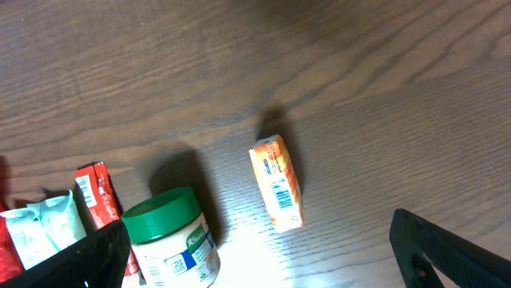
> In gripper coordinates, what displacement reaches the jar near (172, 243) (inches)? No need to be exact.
Left by 3 in, down by 4 in, forward by 3 in.
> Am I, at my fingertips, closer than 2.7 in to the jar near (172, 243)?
No.
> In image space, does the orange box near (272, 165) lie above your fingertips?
Yes.
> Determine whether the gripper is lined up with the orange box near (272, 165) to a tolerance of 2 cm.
No.
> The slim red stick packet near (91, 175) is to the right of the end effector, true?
No.
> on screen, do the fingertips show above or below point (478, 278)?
Above.
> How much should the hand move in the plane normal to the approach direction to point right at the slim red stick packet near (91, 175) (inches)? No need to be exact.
Left by 7 in, down by 3 in.
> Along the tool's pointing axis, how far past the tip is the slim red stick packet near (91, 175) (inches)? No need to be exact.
~6 in.
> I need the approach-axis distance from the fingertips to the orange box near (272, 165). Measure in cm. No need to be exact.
~11 cm.
